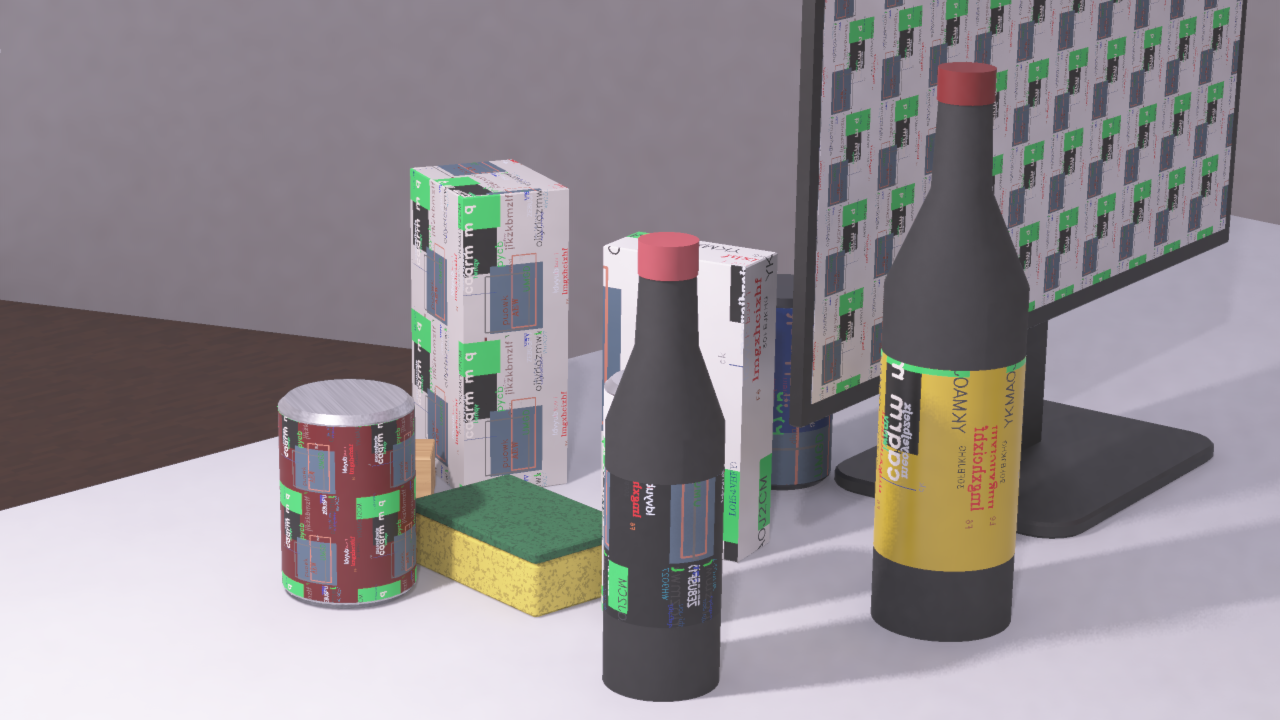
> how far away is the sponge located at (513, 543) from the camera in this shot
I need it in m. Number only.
1.48
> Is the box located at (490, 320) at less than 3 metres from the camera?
yes
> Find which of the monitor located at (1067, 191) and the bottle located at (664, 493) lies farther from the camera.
monitor
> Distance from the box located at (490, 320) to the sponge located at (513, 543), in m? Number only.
0.20
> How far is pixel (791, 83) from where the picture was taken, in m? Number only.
4.45
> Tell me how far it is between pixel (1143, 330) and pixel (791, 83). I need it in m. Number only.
2.45
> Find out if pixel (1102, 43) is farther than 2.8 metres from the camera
no
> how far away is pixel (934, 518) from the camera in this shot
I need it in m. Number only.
1.44
